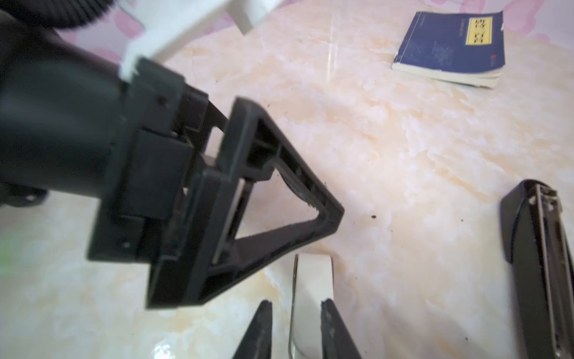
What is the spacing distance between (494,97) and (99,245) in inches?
15.56

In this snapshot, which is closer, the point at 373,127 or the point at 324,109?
the point at 373,127

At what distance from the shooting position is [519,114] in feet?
0.830

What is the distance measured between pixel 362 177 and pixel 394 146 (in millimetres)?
55

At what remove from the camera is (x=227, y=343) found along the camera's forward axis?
147mm

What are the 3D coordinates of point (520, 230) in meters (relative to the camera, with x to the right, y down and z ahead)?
(0.174, 0.036, 0.158)

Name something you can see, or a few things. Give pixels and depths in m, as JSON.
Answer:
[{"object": "blue book", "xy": [451, 47], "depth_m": 0.320}, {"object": "black stapler", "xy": [543, 261], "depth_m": 0.136}, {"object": "small white stapler", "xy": [311, 281], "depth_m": 0.133}]

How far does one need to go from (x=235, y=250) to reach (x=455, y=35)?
1.449 ft

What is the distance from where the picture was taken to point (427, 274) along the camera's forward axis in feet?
0.532

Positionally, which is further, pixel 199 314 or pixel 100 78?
pixel 199 314

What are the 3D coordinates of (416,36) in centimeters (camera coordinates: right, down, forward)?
(20.7, -21.4, 35.1)

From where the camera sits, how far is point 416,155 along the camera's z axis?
22.7 cm

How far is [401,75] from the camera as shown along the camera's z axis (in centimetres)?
31.0

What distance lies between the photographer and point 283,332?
0.148 m

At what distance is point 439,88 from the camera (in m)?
0.289

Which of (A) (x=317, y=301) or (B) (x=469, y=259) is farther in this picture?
(B) (x=469, y=259)

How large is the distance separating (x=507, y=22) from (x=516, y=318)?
0.496 metres

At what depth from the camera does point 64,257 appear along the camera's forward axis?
0.621 feet
